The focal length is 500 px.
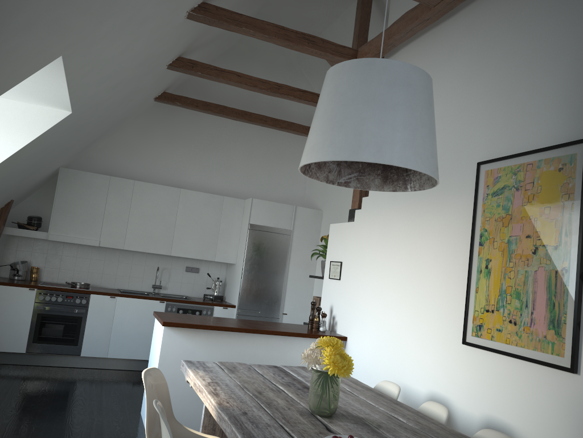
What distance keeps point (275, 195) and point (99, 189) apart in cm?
256

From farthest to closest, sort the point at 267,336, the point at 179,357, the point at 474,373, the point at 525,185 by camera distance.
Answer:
the point at 267,336 > the point at 179,357 > the point at 474,373 > the point at 525,185

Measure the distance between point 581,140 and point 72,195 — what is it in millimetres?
5606

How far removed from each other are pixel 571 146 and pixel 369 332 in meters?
2.28

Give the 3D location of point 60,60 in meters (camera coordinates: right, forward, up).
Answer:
(-1.47, 3.22, 1.01)

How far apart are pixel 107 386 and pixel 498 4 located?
199 inches

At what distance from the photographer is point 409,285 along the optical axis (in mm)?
3886

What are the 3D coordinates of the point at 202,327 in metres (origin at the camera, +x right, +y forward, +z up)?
(-0.73, 4.18, -0.89)

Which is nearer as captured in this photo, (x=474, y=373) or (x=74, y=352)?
(x=474, y=373)

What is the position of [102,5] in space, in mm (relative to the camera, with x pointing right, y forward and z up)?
(-1091, 2918, 1232)

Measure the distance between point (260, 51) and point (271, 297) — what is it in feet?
12.4

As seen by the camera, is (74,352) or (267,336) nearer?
(267,336)

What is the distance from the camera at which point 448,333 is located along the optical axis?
3.38m

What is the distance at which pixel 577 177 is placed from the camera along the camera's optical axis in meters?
2.61

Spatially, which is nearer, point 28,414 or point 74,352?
point 28,414

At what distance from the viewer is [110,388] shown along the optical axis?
529 centimetres

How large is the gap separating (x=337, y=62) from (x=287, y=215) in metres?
2.62

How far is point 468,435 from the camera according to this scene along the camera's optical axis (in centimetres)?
307

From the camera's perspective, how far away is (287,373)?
10.8 ft

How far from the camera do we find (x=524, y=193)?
2917 millimetres

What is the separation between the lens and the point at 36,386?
5025mm

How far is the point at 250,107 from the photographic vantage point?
7682 mm

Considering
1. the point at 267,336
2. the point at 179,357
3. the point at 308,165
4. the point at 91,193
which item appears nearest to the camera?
the point at 308,165
